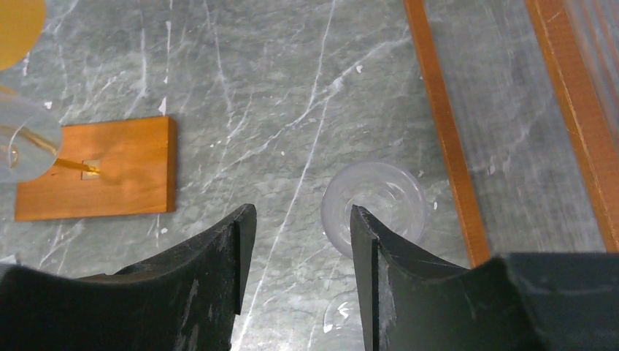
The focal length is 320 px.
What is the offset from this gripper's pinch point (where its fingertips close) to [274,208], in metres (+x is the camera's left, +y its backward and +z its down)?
(0.043, -0.230, 0.023)

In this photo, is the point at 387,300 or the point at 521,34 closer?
the point at 387,300

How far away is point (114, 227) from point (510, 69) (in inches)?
20.57

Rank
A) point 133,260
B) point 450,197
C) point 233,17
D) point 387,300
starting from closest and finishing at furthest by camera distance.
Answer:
point 387,300 → point 450,197 → point 133,260 → point 233,17

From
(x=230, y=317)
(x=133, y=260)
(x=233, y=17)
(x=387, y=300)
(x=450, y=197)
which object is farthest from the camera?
(x=233, y=17)

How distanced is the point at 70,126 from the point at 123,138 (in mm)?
82

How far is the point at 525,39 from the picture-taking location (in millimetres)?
366

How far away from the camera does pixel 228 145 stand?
400mm

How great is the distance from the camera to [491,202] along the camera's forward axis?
0.346 meters

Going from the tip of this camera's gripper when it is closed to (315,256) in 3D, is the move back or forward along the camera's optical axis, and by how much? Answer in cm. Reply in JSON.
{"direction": "forward", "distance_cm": 21.6}

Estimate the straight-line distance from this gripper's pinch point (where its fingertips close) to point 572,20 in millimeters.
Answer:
229

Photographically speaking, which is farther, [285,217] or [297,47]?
[297,47]

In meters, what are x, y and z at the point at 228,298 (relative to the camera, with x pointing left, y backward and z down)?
(0.028, -0.101, 0.040)

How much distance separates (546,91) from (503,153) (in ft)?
0.286

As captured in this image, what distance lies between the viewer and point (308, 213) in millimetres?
373

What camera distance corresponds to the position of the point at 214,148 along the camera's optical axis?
40.1 cm

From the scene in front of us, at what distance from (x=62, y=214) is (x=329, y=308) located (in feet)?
1.153

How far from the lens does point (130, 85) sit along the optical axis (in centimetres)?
43.2

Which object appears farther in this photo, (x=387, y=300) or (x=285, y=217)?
(x=285, y=217)

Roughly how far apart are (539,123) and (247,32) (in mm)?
371

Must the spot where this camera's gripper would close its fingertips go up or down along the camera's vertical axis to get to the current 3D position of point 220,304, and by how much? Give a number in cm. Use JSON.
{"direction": "down", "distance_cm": 2.0}

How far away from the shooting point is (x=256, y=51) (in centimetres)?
41.4

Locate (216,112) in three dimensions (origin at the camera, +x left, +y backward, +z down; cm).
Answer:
(12.8, -40.9, -8.0)

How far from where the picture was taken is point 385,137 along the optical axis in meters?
0.374

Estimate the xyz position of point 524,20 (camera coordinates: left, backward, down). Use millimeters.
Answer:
(-246, -368, -180)

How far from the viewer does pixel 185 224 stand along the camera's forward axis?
1.284 ft

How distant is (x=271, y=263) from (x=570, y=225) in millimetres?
328
